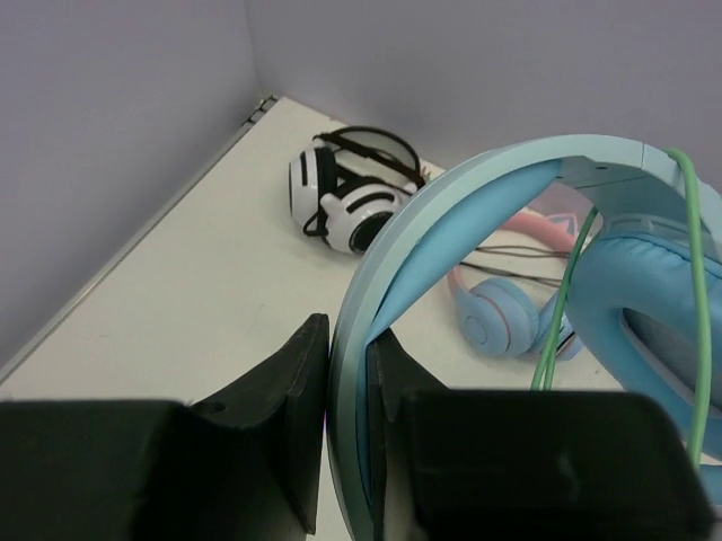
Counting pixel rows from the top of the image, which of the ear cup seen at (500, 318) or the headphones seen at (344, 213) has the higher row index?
the ear cup
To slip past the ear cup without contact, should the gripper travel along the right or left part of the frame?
left
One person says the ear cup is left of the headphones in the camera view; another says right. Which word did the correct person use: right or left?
right
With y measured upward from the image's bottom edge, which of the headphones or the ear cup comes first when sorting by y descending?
the headphones
